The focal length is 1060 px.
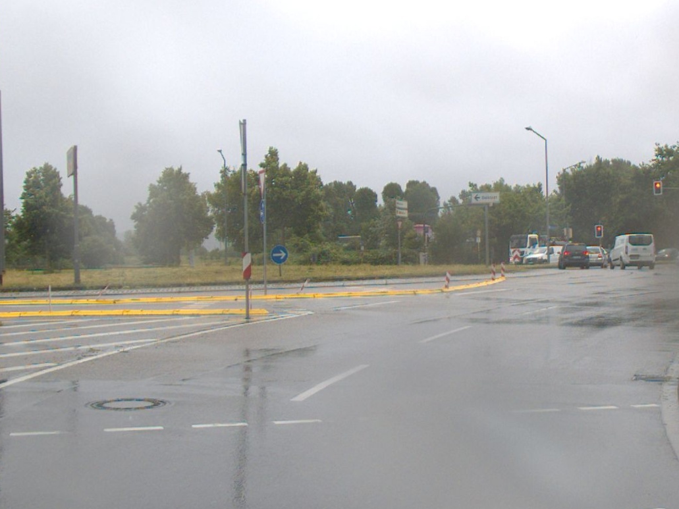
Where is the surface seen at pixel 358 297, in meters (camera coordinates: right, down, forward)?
(0.52, 1.07, 28.19)

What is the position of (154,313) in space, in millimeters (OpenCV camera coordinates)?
(-3751, 1148, 22073)

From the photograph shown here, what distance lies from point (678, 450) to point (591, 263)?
222 feet

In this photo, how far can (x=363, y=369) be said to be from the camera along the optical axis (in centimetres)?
1288

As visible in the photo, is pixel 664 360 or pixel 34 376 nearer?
pixel 34 376

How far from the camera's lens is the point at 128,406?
32.4 ft

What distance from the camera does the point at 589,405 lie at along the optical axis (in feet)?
32.9

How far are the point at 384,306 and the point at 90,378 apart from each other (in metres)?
12.3

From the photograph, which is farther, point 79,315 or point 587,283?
point 587,283

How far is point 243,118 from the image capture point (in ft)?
68.4

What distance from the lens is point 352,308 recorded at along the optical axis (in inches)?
917

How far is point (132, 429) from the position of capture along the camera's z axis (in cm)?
880

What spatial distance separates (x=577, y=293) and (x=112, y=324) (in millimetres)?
13542

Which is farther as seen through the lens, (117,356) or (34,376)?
(117,356)

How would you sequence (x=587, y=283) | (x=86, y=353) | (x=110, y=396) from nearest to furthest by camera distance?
(x=110, y=396)
(x=86, y=353)
(x=587, y=283)

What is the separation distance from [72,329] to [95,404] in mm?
9081

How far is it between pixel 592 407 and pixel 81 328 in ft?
37.0

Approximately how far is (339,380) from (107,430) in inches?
147

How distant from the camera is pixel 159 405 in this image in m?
10.2

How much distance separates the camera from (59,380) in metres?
12.0

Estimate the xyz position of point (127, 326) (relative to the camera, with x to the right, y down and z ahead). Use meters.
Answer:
(-3.70, 1.21, 19.05)

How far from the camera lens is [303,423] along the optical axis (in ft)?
30.1

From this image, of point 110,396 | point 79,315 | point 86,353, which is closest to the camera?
point 110,396
